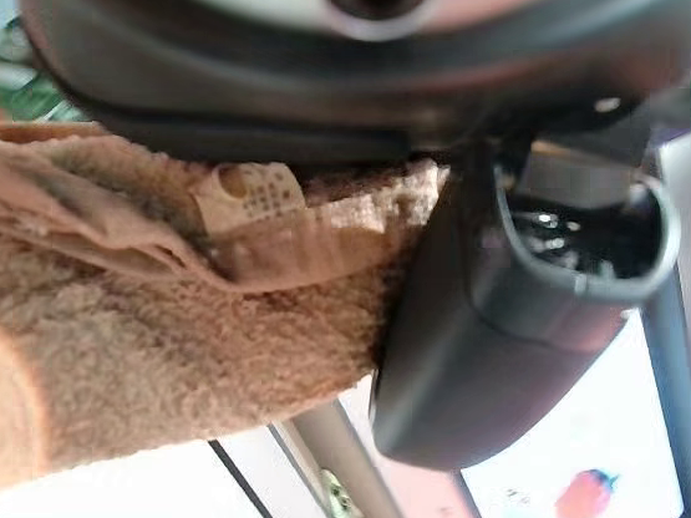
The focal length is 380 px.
From the viewpoint of this photo, the spot at pixel x=30, y=202 is 0.075 m away.
From where the picture was taken, the spot at pixel x=380, y=197 is about 0.071 m away.
The estimated depth of the spot at pixel x=138, y=301 from the camera is 0.078 m.
The vector from the spot at pixel x=128, y=148 to the spot at pixel x=13, y=338 has a length of 0.043 m.
The camera is separated from the spot at pixel x=128, y=148 by 0.075 m.
From the lens, the spot at pixel x=13, y=338 is about 0.073 m away.
